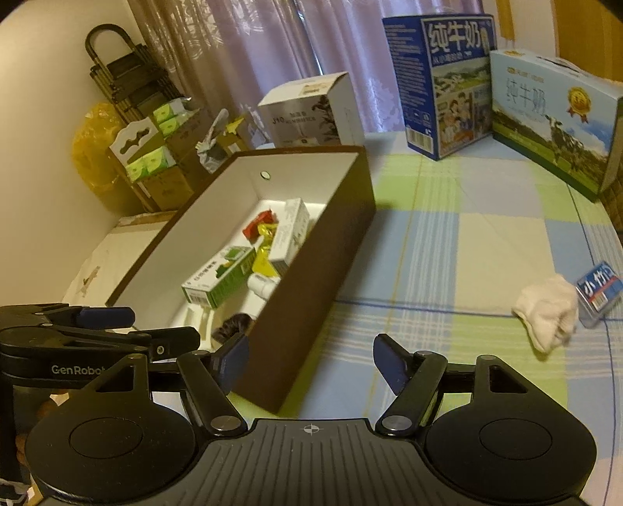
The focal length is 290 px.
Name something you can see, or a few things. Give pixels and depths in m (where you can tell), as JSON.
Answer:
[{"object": "small blue pack", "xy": [600, 292]}, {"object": "white cloth", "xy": [549, 315], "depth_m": 0.213}]

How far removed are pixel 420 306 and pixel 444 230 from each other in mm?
131

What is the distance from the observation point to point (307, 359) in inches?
12.79

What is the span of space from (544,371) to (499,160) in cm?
39.9

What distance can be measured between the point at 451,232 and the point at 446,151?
0.21 meters

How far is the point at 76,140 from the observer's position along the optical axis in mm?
1031

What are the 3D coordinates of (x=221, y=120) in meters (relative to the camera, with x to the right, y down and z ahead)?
(-0.387, -0.646, 1.104)

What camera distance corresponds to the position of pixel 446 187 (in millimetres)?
438

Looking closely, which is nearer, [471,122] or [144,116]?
[471,122]

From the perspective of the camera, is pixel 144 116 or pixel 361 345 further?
pixel 144 116

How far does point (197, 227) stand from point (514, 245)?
18.69 inches

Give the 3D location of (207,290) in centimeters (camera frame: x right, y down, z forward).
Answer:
(-13.0, 2.7, 35.0)

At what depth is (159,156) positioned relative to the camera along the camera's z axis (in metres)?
0.99

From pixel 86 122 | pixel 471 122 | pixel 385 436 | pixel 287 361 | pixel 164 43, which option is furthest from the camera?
pixel 164 43

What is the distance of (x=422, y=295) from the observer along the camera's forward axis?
33.2cm

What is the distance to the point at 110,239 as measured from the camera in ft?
4.43

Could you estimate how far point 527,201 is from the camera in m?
0.36

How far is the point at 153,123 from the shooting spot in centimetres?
126.1
